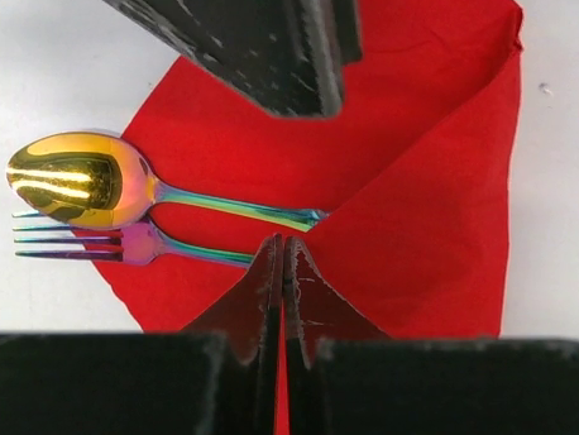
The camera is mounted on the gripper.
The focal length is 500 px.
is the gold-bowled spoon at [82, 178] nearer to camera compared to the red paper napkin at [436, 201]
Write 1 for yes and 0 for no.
0

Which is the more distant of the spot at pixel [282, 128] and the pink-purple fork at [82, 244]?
pink-purple fork at [82, 244]

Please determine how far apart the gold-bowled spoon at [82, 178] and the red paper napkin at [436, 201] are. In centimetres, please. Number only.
15.1

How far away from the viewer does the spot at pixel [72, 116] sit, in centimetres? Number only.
23.0

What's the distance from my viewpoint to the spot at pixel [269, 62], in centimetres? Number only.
8.1

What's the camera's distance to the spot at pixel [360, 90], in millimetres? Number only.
164

